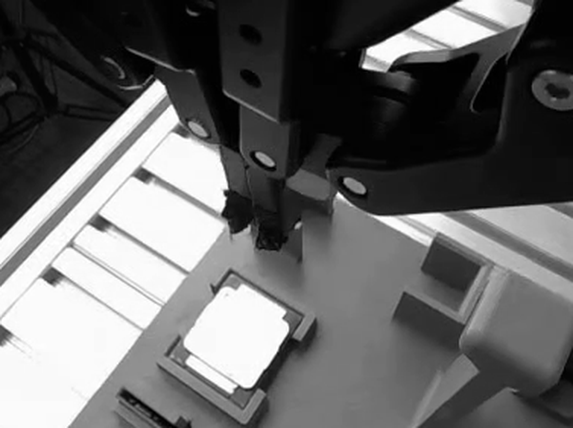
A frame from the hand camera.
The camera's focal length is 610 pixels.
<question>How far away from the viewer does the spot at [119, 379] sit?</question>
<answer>Roughly 12.5 in.</answer>
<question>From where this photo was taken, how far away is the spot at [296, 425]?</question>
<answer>That's 12.1 in.</answer>
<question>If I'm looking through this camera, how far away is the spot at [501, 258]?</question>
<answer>It's roughly 13.8 in from the lens.</answer>
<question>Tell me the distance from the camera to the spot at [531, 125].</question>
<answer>Roughly 3.1 in from the viewpoint.</answer>
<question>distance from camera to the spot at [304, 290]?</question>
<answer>Estimated at 13.3 in.</answer>
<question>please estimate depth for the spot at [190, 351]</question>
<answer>Somewhere near 12.2 in.</answer>
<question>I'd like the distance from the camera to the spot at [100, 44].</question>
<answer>It's about 4.4 in away.</answer>
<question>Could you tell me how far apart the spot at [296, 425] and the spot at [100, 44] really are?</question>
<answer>Estimated: 9.5 in.</answer>
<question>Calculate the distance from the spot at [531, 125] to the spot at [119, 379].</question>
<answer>My estimate is 11.1 in.</answer>
